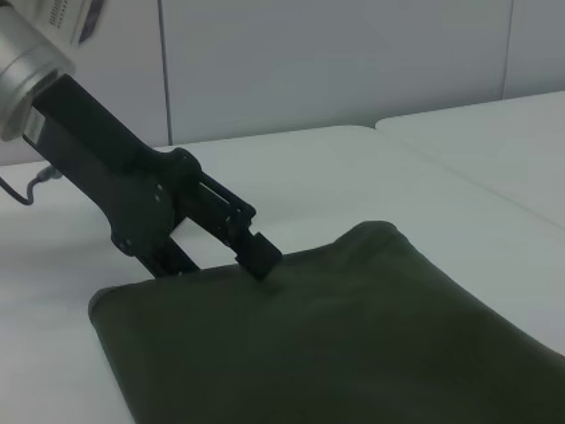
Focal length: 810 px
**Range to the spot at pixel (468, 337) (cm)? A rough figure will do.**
45

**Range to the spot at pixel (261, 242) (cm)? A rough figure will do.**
48

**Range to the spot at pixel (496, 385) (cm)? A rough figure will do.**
41

